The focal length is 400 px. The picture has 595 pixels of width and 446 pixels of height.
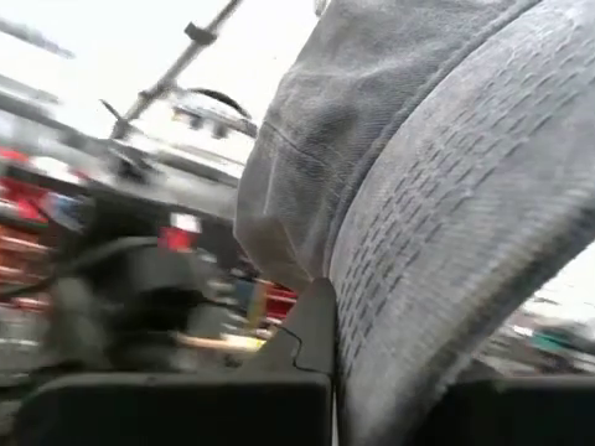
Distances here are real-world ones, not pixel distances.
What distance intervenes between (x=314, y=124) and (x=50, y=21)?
159.81 inches

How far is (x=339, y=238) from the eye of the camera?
0.319ft

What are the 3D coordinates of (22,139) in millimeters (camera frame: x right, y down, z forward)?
(-2465, -751, 3558)

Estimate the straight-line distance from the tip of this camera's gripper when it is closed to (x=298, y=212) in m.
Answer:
0.026

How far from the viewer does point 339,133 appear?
0.102 metres

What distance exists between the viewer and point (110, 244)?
0.902 feet

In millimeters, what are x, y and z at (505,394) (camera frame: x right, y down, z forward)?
(18, 15, 35)

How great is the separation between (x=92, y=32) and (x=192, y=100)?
949 mm

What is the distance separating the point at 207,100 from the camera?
11.726 ft

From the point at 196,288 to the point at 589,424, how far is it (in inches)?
9.49

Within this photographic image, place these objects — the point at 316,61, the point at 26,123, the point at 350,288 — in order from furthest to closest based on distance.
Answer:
the point at 26,123, the point at 316,61, the point at 350,288

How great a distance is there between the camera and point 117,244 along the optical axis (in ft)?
0.898

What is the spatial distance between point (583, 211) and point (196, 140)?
3738 mm

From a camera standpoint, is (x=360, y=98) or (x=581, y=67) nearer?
(x=581, y=67)

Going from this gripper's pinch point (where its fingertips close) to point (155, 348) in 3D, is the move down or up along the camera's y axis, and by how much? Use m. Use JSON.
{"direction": "down", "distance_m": 0.060}

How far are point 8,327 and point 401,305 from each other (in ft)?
8.313

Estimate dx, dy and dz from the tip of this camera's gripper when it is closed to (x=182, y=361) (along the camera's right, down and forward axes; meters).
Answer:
(-0.086, 0.072, 0.153)

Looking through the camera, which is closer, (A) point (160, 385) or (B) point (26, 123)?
(A) point (160, 385)

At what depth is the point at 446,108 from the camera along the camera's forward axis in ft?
0.253

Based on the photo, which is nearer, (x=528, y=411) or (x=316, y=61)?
(x=528, y=411)

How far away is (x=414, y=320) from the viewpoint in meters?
0.065

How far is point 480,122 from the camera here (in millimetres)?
69

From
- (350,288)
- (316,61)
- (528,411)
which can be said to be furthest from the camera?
(316,61)

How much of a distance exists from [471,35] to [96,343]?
254 millimetres

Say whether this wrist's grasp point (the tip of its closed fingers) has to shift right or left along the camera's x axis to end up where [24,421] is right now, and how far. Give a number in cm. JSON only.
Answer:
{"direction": "left", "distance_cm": 3.5}

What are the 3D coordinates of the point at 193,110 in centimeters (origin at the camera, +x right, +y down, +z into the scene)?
(-92.7, -100.2, 357.4)

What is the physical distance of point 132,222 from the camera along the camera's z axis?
0.276m
